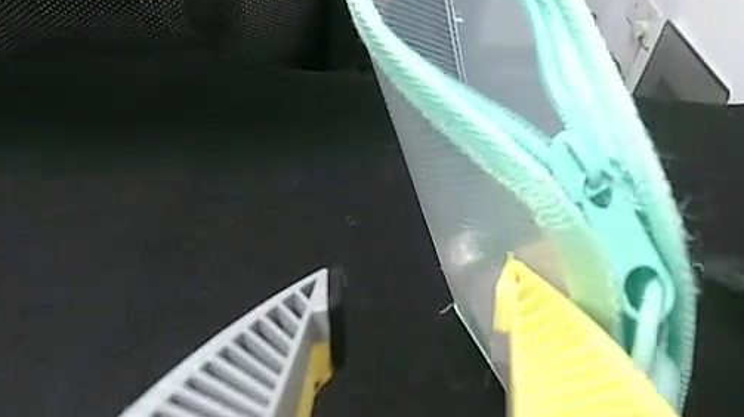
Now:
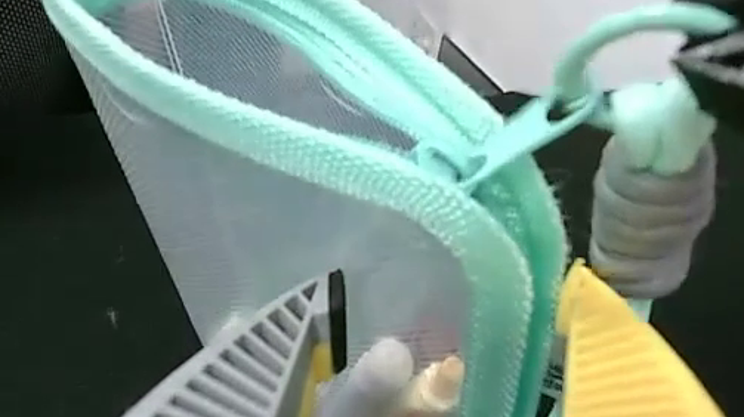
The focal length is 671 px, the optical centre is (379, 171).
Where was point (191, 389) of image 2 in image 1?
on the gripper
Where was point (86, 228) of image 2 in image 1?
[329, 187]
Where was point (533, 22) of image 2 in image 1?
out of view
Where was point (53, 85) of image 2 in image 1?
[296, 37]
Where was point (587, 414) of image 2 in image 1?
on the gripper
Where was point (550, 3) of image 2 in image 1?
out of view
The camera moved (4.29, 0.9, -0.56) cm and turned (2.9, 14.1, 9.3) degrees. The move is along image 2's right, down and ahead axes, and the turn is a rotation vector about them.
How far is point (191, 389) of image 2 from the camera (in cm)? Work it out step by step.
Same point in image 1: it moves with the camera, so can't triangulate
Depth by eye ~ 9.1 cm
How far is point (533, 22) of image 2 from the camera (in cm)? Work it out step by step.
Same point in image 1: out of view, so can't triangulate
Depth by eye ~ 131.6 cm
